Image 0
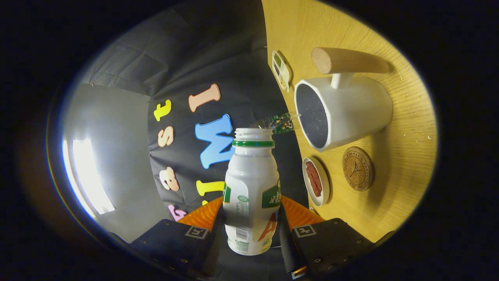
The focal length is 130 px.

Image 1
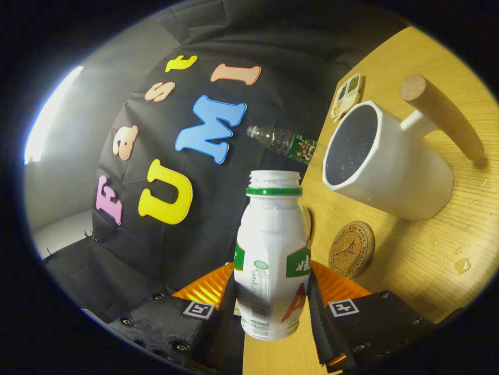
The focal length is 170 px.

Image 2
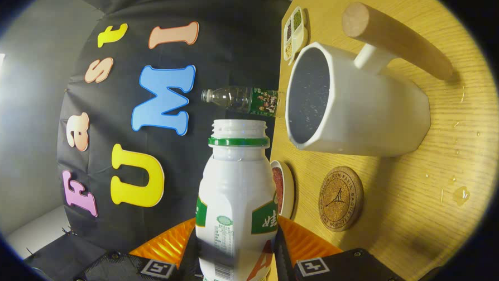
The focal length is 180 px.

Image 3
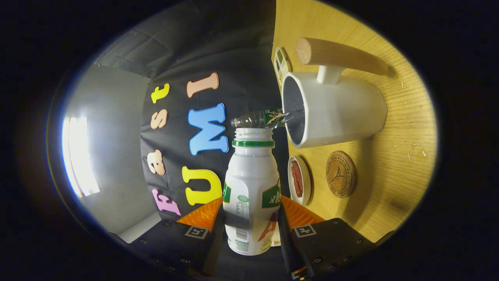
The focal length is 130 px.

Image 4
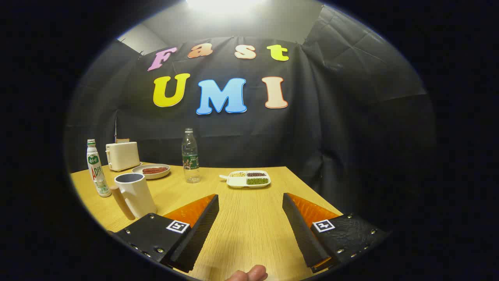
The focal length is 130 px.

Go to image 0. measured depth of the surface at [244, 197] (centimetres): 9.5
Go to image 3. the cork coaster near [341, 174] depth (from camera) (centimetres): 15.1
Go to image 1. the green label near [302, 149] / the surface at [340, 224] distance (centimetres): 17.9
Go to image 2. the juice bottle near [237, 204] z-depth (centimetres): 9.3
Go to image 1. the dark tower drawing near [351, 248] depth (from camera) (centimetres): 15.1
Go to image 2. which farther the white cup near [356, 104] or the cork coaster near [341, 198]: cork coaster
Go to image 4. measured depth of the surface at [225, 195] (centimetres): 33.4
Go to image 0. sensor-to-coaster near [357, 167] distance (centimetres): 13.5
